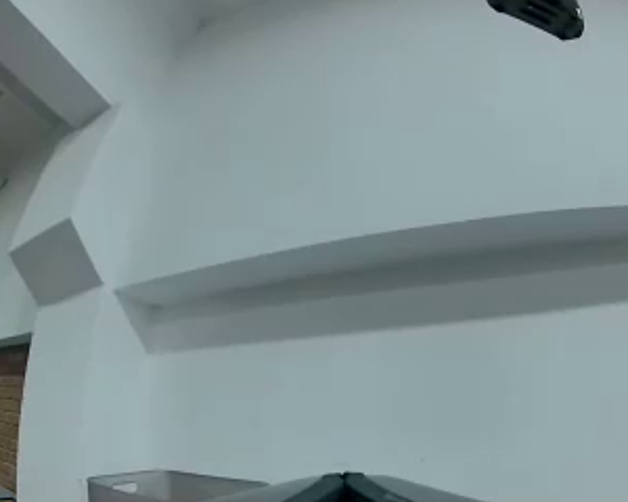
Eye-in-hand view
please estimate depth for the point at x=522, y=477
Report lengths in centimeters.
In camera coordinates, the point at x=522, y=477 has a depth of 42.1 centimetres.
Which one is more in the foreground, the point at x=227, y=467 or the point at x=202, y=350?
Out of the point at x=227, y=467 and the point at x=202, y=350, closest to the camera is the point at x=227, y=467.
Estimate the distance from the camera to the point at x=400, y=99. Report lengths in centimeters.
The point at x=400, y=99 appears at a camera distance of 77.4 centimetres.
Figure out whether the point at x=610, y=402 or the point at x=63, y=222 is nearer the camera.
Of the two, the point at x=63, y=222 and the point at x=610, y=402, the one nearest the camera is the point at x=610, y=402.
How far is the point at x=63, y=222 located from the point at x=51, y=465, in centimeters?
Straight-line distance, the point at x=63, y=222 to the point at x=51, y=465: 63.8 centimetres.
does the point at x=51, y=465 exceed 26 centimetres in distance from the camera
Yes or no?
yes
